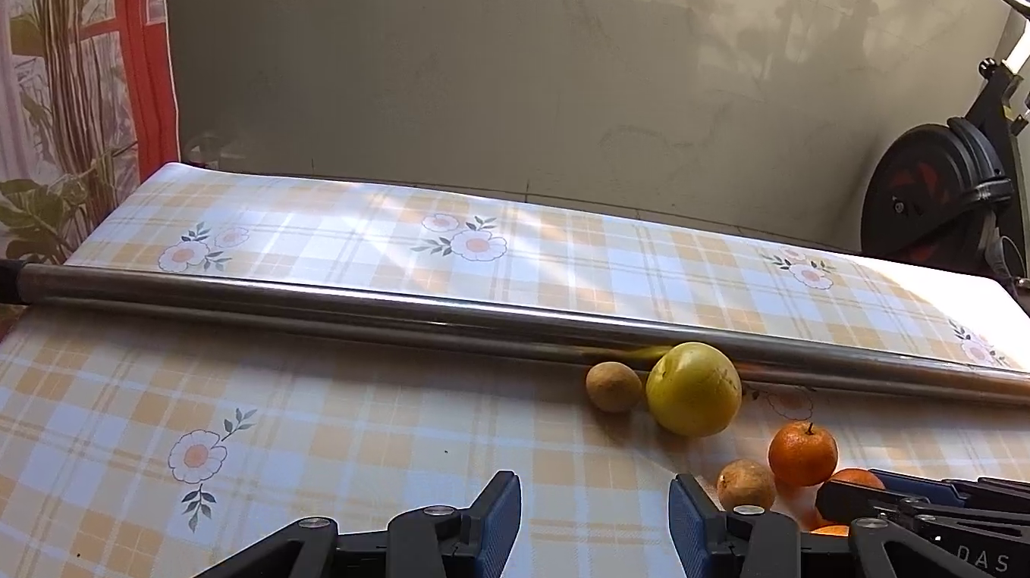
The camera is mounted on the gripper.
- Is the small round brown-green fruit at <612, 384> more than 6 centimetres in width? Write 1 for yes and 0 for no.
- 0
- Ignore everything else; how wide is the yellow-green round fruit at <692, 391>?
- About 4.6 centimetres.
- The long metal tube at <330, 313> from the yellow-green round fruit at <692, 391>, distance?
- About 18.8 centimetres.
